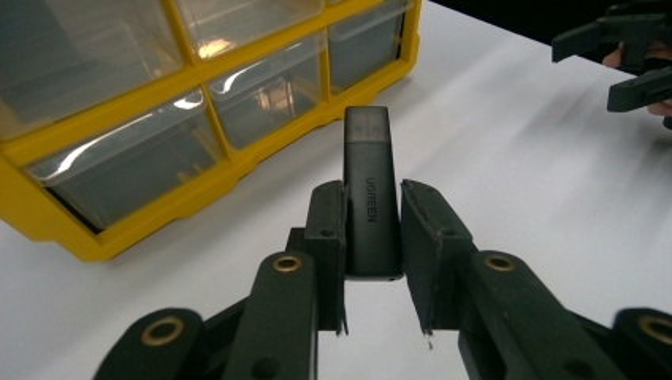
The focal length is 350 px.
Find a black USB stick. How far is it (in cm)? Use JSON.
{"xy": [371, 222], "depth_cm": 9.3}
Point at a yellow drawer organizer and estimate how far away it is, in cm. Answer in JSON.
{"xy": [159, 91], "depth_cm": 22.9}
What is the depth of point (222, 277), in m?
0.269
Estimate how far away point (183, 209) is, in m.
0.294
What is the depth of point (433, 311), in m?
0.078
